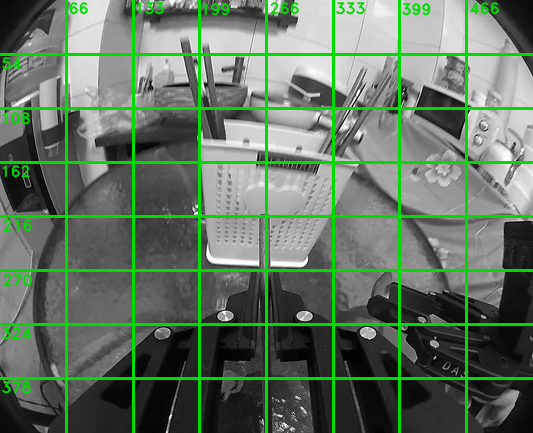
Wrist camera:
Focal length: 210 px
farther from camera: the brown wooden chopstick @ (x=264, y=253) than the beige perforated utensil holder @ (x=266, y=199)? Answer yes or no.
no
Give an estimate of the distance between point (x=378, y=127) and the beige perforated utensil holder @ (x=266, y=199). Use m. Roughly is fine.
0.97 metres
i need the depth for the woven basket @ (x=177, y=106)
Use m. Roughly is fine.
0.57 metres
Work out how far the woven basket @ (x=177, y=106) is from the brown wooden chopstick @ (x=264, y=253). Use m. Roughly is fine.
0.69 metres
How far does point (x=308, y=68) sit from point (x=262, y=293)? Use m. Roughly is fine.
1.00 metres
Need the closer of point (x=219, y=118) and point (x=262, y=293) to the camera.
point (x=262, y=293)
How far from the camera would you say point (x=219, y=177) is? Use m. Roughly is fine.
0.17 metres
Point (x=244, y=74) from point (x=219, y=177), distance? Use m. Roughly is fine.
1.01 metres
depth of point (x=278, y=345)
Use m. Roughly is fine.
0.07 metres
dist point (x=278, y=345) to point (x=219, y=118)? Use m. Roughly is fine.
0.19 metres
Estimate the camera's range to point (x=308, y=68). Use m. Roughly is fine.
0.74 metres
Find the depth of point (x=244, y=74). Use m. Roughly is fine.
0.86 metres
